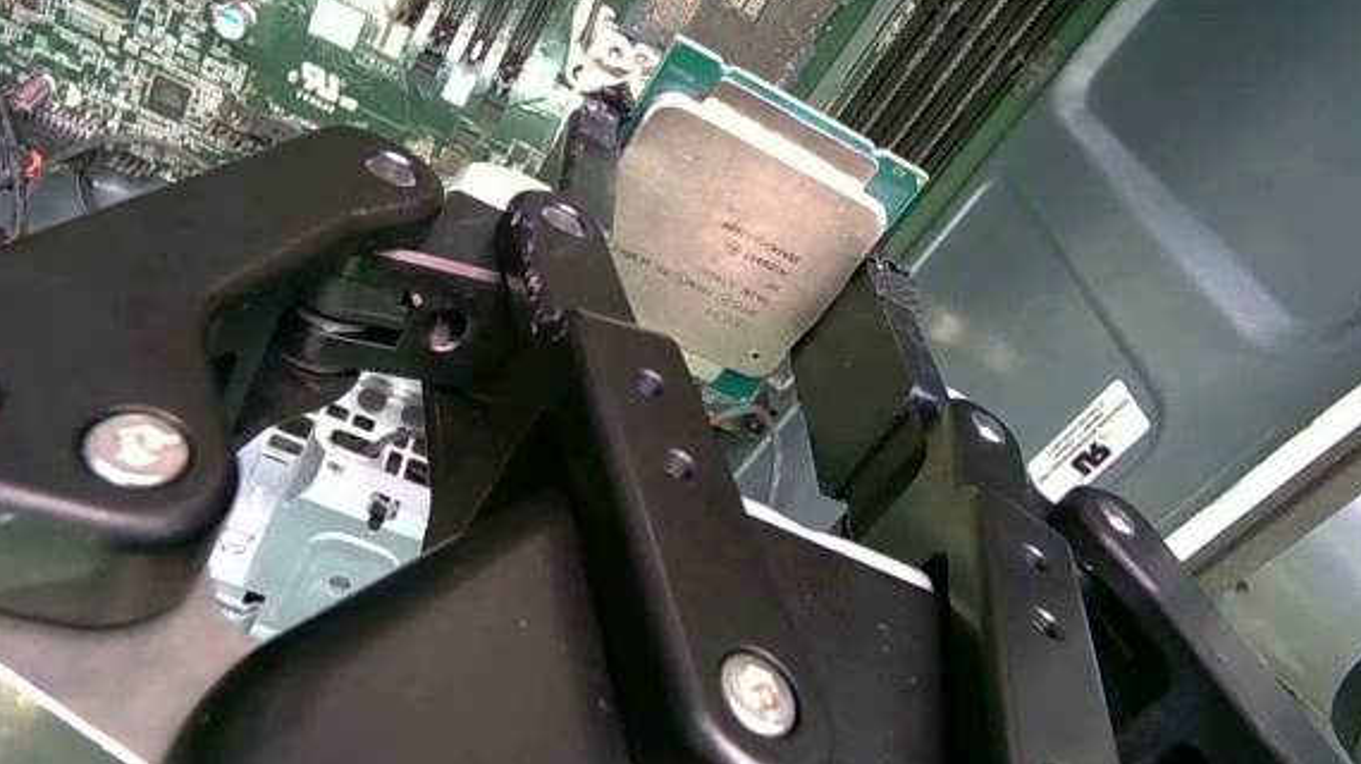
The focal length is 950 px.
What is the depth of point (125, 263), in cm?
7.5
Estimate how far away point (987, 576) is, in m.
0.090
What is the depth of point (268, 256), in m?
0.084
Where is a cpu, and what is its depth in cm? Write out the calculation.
Position in the image: (750, 235)
Edge pixels: (618, 155), (845, 288)
Size in pixels = √((845 - 618)² + (288 - 155)²) = 263 px
True size ≈ 4.2 cm
Depth = focal length · true size / size in pixels = 950 · 4.2 / 263 = 15.2 cm
